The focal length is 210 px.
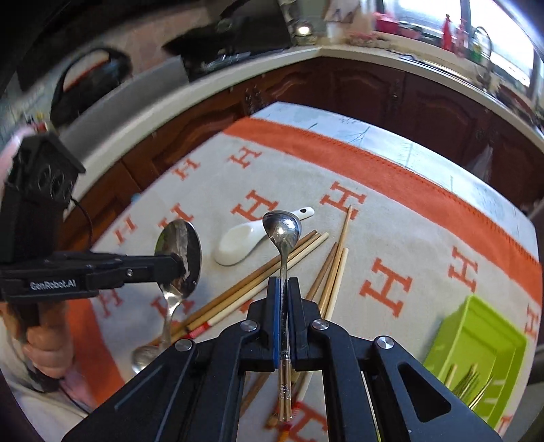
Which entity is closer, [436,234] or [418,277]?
[418,277]

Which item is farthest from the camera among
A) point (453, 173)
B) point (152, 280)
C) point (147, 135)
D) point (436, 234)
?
point (147, 135)

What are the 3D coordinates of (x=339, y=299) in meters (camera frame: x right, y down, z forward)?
(0.053, 0.060, 0.180)

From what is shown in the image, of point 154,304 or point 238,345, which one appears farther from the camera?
point 154,304

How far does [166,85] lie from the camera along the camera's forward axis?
344mm

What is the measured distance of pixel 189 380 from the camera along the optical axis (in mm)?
56

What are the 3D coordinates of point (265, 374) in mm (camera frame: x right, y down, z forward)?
(-13, 120, 148)

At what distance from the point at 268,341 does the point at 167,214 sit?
264 millimetres

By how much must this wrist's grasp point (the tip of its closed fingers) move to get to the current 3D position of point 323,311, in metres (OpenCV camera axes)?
(0.036, 0.032, 0.042)

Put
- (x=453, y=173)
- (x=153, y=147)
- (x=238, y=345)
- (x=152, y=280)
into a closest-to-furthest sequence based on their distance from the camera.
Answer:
(x=238, y=345) < (x=152, y=280) < (x=453, y=173) < (x=153, y=147)

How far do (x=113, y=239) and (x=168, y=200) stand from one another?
0.121 m

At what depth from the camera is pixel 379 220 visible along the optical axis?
0.220 m

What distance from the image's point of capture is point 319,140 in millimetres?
319

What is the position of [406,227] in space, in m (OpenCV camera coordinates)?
(0.144, -0.007, 0.210)

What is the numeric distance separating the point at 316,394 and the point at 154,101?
588 mm

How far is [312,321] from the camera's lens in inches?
3.23

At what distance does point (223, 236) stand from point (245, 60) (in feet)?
2.076

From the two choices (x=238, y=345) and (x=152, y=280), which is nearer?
(x=238, y=345)

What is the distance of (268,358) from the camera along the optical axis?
6.6 centimetres

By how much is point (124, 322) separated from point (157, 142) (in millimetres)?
383

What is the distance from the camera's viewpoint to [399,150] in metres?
0.296

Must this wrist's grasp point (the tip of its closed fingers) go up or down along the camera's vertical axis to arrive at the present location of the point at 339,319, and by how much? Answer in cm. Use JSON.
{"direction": "down", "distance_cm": 4.0}

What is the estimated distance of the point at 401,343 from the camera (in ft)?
0.477

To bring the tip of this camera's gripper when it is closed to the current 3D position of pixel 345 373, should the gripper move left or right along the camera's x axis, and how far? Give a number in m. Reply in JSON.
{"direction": "right", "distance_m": 0.020}

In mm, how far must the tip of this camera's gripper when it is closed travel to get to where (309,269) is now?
76

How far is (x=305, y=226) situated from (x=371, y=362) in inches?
6.87

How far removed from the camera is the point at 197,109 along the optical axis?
41.4 centimetres
